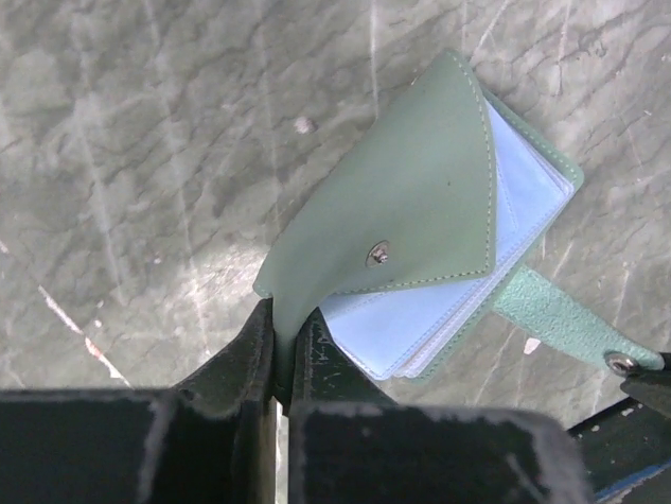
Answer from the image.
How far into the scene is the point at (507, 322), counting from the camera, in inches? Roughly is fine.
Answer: 9 in or so.
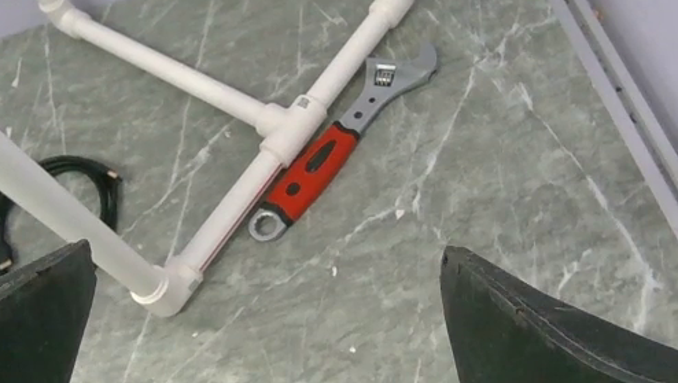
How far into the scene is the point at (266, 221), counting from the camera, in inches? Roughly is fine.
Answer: 21 in or so.
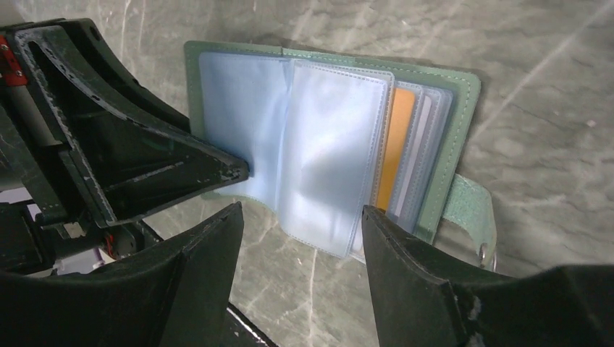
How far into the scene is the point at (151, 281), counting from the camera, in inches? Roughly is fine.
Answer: 3 in or so.
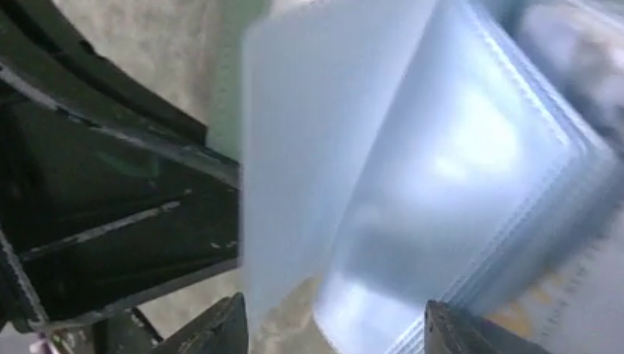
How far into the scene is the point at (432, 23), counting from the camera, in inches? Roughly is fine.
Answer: 6 in or so.
